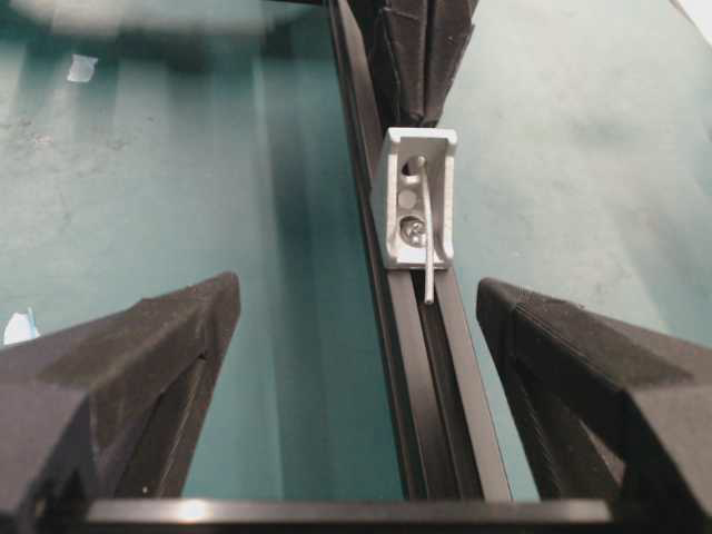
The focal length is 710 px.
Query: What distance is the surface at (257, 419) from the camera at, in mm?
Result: Roughly 197 millimeters from the viewpoint.
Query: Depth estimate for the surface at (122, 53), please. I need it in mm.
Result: I'd say 293 millimeters.
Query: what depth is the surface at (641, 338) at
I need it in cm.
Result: Depth: 11.5 centimeters.
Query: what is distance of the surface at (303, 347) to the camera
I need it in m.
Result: It's 0.214 meters away.
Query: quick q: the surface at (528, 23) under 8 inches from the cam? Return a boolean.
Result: False
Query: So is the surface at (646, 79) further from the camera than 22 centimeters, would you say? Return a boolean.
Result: True
